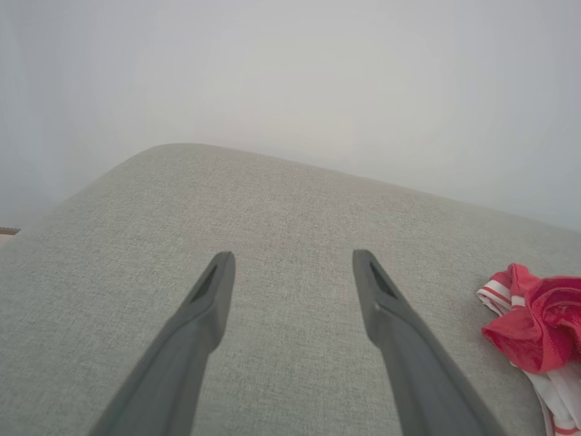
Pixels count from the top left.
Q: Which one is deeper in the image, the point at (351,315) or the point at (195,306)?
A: The point at (351,315) is farther.
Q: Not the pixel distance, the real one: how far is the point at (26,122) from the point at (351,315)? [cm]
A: approx 77.1 centimetres
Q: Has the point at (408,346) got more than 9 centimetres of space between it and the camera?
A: no
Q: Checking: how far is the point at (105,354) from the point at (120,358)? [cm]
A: About 1.1 centimetres.
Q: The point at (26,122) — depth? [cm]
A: Approximately 61.4 centimetres.
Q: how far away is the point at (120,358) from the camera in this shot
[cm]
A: 19.1 centimetres.
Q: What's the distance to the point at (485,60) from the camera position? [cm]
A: I'd say 48.2 centimetres.
